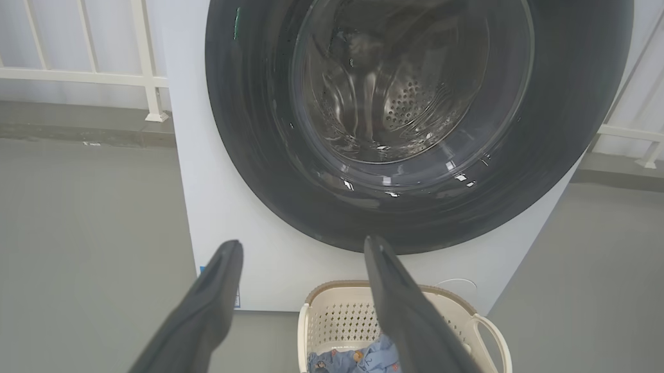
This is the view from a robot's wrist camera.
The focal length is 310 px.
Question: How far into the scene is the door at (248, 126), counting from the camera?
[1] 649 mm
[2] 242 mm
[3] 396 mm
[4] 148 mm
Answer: [3] 396 mm

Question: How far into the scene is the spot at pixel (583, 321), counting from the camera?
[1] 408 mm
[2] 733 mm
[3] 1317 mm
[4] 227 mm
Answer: [2] 733 mm

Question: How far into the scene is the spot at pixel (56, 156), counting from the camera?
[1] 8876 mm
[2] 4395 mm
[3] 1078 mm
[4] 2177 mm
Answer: [3] 1078 mm

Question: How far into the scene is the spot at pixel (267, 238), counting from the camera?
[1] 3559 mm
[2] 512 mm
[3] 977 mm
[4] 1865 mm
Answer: [2] 512 mm

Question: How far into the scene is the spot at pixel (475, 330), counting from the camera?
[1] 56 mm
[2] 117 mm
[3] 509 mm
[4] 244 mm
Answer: [3] 509 mm

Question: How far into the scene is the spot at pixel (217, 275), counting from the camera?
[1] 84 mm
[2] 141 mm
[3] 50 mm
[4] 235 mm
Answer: [1] 84 mm

